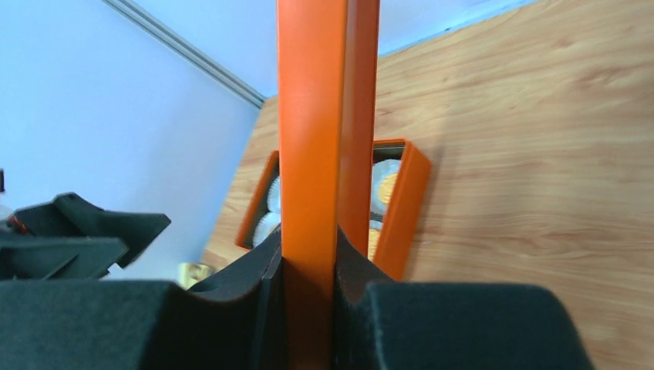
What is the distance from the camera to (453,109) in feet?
1.547

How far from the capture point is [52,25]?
0.656m

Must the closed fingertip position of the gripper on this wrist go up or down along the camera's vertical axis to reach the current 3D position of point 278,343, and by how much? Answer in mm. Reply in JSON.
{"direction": "down", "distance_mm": 24}

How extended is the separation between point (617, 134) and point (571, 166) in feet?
0.159

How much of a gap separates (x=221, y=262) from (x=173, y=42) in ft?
1.773

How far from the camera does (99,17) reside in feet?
2.328

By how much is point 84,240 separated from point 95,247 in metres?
0.010

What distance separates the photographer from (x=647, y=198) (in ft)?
0.935

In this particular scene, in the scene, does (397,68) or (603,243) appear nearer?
(603,243)

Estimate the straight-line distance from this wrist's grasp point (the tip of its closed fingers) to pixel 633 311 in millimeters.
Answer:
288

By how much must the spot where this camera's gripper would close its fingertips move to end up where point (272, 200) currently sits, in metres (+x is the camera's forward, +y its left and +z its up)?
(0.492, 0.093, -0.013)

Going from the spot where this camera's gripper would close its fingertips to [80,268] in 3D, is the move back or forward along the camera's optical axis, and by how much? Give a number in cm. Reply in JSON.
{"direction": "forward", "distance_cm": 11.2}

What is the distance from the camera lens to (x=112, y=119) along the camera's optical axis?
0.724 m

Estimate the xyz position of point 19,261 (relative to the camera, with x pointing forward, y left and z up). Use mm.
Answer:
(255, 236, -61)

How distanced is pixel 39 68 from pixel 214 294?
2.694 ft

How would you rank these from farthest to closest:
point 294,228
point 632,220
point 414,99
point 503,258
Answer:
1. point 414,99
2. point 503,258
3. point 632,220
4. point 294,228

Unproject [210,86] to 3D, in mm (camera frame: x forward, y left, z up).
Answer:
(880, 303, 256)

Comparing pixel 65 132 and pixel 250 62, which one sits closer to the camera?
pixel 65 132

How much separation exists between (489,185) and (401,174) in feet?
0.334

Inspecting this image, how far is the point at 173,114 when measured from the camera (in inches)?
32.12

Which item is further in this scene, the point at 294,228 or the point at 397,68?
the point at 397,68

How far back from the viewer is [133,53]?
754 mm

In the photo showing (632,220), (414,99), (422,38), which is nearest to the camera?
(632,220)

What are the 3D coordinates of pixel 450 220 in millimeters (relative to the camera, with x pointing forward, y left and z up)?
(401, -154, -45)

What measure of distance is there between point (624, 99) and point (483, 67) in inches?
6.88

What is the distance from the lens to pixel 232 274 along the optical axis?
85mm

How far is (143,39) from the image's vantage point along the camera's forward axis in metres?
0.770
